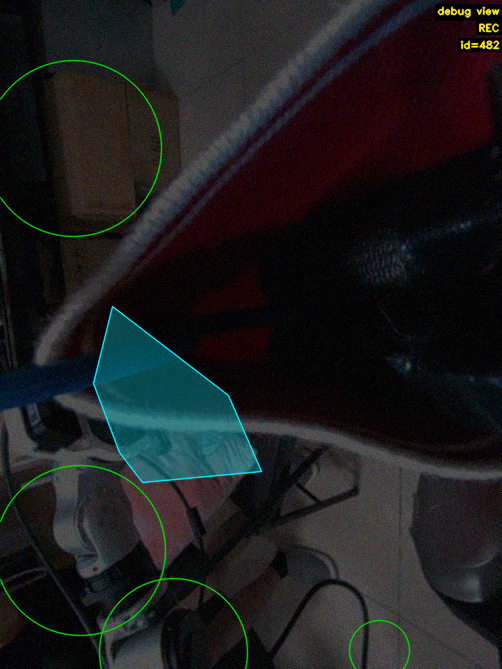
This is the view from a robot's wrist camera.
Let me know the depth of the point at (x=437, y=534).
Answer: 13.8 inches
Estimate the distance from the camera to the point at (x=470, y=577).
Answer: 12.5 inches
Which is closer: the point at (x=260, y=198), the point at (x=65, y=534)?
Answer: the point at (x=260, y=198)
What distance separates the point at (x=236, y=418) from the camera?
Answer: 2.5 inches
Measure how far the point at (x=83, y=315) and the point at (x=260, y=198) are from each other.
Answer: 1.3 inches
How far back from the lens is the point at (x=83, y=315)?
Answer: 2.5 inches
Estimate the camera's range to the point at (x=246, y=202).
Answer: 2.7 inches
